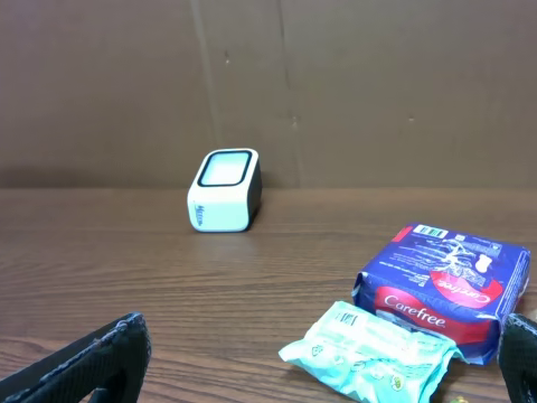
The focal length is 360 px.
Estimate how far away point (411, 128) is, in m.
0.579
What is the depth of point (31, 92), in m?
0.693
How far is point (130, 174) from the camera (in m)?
0.728
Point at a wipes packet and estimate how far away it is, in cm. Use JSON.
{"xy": [382, 363], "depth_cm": 27.0}
